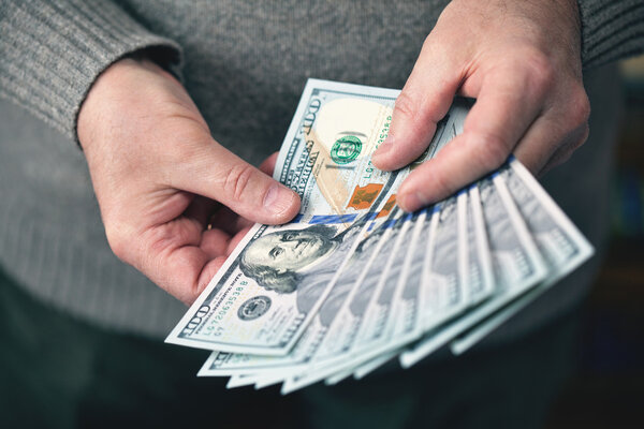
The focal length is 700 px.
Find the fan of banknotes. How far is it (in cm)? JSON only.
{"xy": [372, 256], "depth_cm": 38.1}
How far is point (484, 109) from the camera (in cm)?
34.2
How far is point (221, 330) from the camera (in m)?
0.379
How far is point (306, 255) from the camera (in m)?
0.404
